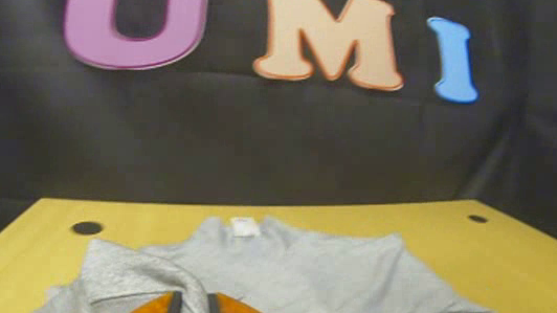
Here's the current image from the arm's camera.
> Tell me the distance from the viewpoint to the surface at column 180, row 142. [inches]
Close to 23.5 inches.
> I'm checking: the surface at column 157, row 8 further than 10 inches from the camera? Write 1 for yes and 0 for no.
1
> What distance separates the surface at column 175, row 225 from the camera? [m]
The camera is 0.542 metres from the surface at column 175, row 225.
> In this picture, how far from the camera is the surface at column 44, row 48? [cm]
The depth is 47.1 centimetres.
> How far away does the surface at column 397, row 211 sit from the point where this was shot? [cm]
75.7 centimetres, roughly.
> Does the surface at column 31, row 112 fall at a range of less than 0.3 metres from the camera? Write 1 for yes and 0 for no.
0
